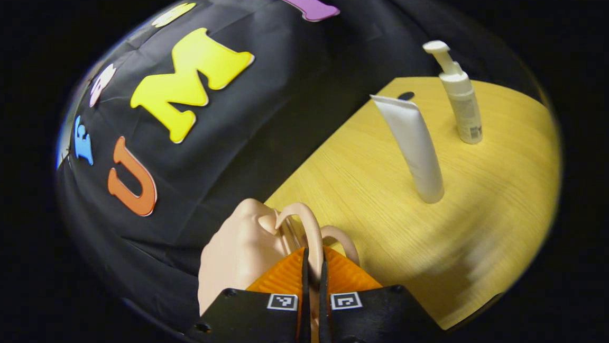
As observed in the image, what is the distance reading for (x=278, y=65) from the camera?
30.9 cm

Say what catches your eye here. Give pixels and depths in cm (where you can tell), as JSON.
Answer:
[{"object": "pink suitcase", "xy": [237, 254]}, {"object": "black cloth wall", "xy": [253, 142], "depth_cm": 37.8}, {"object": "wooden worktop", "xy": [379, 196], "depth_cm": 21.6}, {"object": "white pump bottle", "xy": [462, 103]}, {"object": "white tube", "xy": [414, 145]}]

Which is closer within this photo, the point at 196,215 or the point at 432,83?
the point at 432,83

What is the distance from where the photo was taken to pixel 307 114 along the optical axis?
380mm

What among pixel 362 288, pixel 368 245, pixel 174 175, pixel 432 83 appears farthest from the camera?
pixel 174 175

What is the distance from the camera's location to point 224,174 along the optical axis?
15.50 inches

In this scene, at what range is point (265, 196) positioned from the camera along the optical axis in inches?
17.74

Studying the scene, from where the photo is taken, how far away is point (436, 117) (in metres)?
0.21

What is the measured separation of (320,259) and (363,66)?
0.49 m

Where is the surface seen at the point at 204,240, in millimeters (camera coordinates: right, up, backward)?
(-361, -271, -469)

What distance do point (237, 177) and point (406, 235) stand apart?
1.278 ft

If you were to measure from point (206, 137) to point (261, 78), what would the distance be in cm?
20.0

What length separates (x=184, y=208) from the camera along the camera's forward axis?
40.2 cm

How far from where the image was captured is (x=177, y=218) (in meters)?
0.41

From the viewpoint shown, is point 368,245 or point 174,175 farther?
point 174,175

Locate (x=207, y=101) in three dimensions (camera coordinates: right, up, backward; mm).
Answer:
(-226, 183, -308)

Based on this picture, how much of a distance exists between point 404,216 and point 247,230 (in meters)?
0.18

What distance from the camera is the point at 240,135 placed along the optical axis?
14.31 inches
